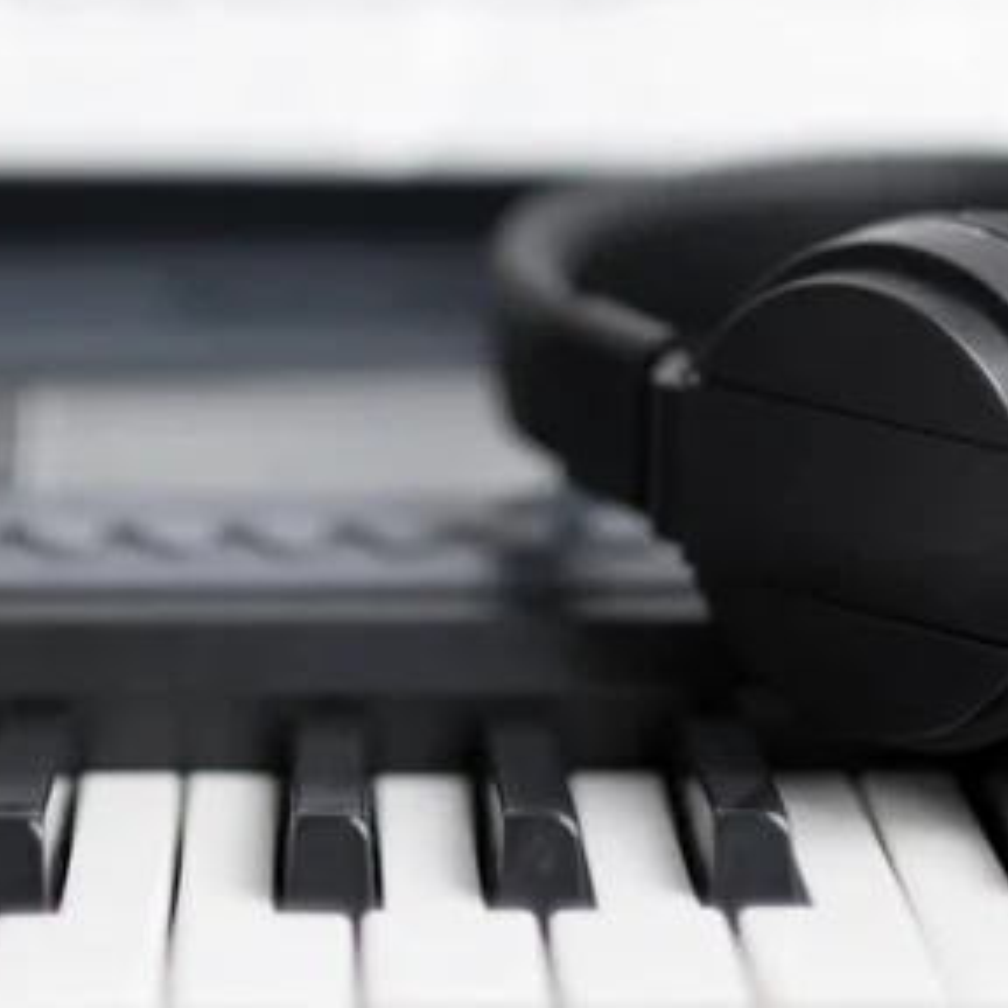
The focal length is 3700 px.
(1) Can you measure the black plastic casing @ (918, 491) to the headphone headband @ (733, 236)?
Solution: 113 mm.
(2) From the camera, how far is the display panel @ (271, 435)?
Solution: 589 mm.
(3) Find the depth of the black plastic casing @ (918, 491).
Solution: 484 mm.
